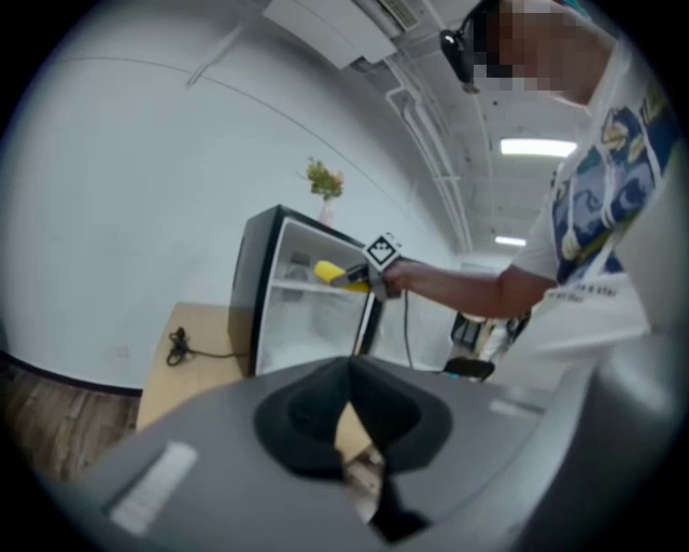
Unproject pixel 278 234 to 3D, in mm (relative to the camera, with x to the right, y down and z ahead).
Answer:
(-150, -91, 338)

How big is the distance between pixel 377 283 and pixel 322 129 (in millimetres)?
1514

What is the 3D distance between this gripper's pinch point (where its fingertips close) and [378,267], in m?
0.269

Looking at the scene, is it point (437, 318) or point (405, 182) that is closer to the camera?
point (437, 318)

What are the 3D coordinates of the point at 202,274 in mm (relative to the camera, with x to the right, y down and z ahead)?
(-831, -8, 765)

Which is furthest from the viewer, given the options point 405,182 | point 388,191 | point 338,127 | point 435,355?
point 405,182

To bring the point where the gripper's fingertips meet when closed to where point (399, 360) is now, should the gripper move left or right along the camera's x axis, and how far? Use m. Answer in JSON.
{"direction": "right", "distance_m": 0.209}

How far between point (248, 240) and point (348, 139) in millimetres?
1544

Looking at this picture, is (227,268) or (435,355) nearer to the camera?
(435,355)

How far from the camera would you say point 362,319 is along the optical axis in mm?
611

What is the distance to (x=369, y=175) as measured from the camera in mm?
1621

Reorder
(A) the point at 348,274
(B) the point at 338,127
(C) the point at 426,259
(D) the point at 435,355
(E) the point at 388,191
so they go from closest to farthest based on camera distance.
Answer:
(A) the point at 348,274
(D) the point at 435,355
(B) the point at 338,127
(E) the point at 388,191
(C) the point at 426,259

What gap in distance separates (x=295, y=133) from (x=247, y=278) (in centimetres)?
125.0

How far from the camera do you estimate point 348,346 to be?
2.037 ft

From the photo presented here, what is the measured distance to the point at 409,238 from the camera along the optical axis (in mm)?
2435

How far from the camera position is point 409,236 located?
8.006ft

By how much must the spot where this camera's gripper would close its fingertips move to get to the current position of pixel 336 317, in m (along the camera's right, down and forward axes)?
(-0.049, 0.126, 0.576)

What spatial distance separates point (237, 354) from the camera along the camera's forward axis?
42.5cm

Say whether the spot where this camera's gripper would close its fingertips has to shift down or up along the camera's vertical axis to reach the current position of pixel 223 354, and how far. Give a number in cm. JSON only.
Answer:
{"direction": "down", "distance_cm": 21.6}

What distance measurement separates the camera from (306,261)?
2.097 feet

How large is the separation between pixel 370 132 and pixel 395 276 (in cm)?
204.0

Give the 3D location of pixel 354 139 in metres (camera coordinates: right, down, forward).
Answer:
(0.090, -1.407, 1.387)

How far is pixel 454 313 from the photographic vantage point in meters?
0.614

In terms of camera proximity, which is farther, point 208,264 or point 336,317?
point 208,264

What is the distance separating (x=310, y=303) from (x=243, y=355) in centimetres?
35.1

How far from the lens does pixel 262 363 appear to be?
0.418 m

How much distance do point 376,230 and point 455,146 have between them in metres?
2.393
